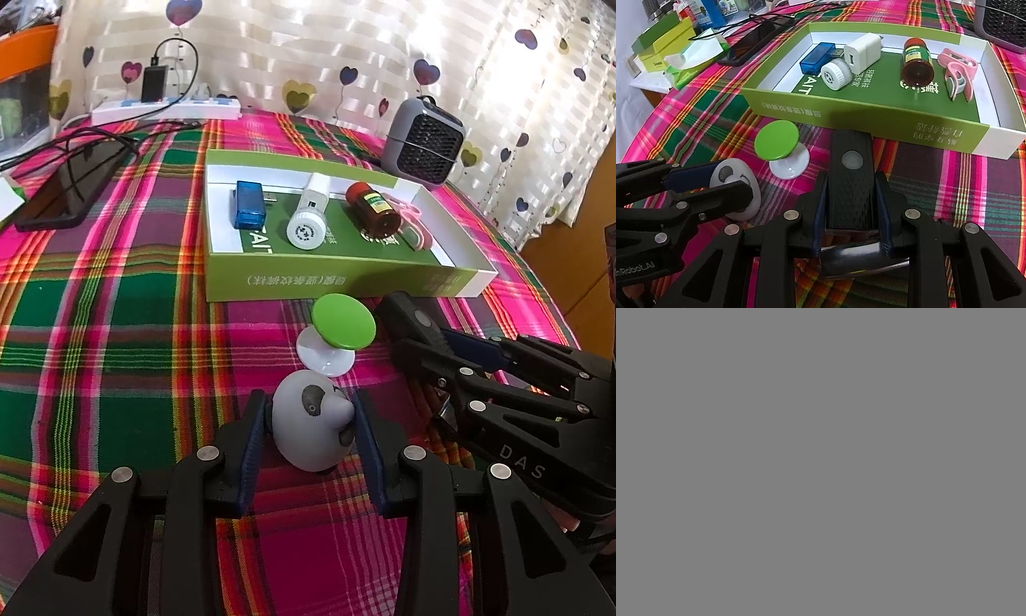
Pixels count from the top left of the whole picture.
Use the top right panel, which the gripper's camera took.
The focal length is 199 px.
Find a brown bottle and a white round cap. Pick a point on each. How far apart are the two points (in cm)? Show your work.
Brown bottle: at (916, 60), depth ~ 16.3 cm
White round cap: at (836, 74), depth ~ 17.3 cm
Difference in the image plane ~ 7.3 cm
Depth difference = 17.3 - 16.3 = 1.0 cm
Total distance = sqrt(difference in the image plane**2 + depth difference**2) = sqrt(7.3**2 + 1.0**2) = 7.4 cm
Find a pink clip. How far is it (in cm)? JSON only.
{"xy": [959, 72], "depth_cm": 17.5}
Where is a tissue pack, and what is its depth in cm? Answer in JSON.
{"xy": [693, 58], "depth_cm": 26.4}
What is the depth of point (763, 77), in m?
0.185
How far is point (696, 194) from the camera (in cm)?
8.2
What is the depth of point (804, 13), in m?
0.387
